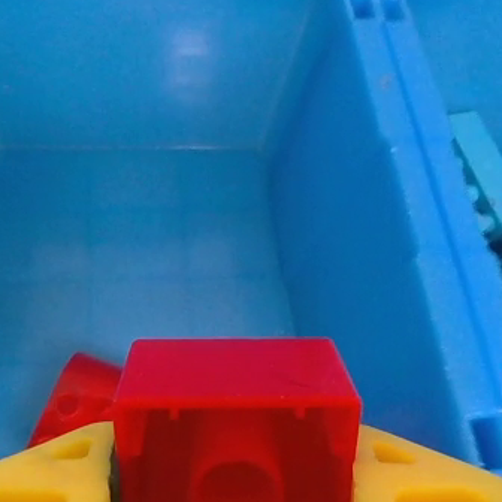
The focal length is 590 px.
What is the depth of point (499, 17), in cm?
22.9
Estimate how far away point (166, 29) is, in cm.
21.8
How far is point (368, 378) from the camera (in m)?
0.178
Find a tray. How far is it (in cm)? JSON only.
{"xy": [141, 226], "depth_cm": 26.1}
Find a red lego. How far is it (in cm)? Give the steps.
Location: (235, 405)
Opposite edges: (118, 468), (350, 468)
Span in pixels = 350 - 118 = 232 px
Physical span ≈ 2.9 cm
Distance = focal length * physical span / span in pixels = 590 * 2.9 / 232 = 7.4 cm
